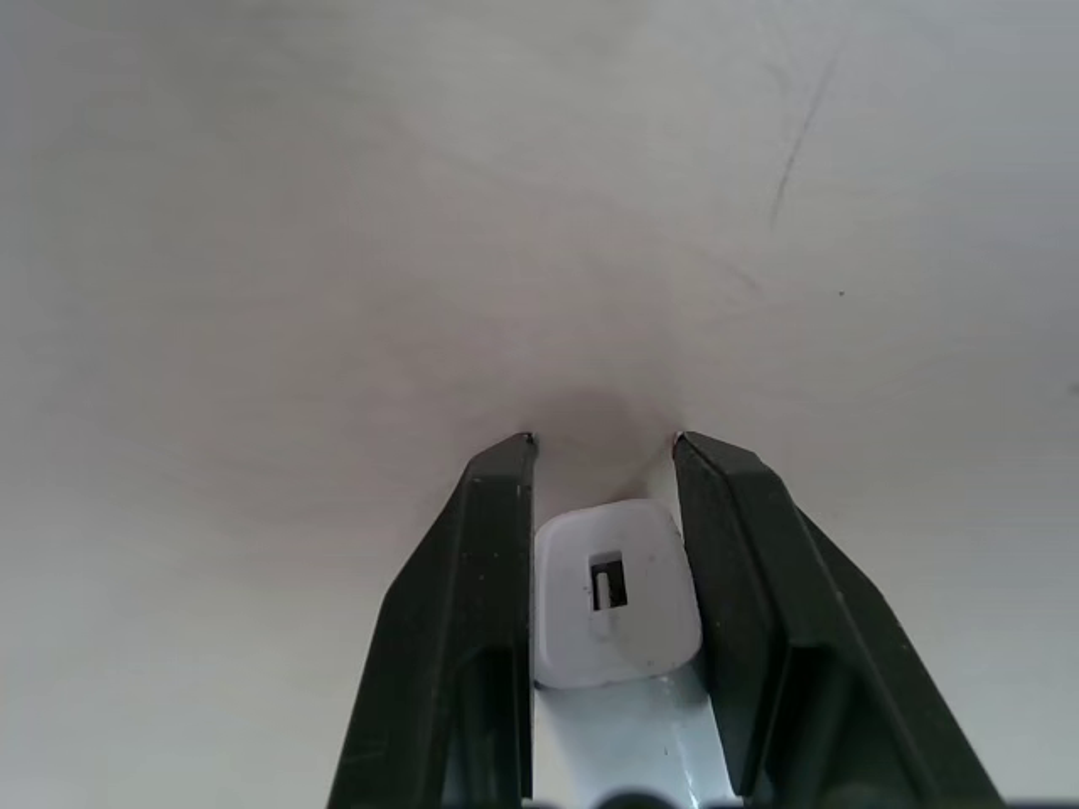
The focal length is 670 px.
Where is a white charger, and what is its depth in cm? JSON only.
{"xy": [616, 599], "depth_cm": 8.3}
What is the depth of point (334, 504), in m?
0.106
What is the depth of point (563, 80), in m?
0.079
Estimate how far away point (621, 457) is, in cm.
10.5
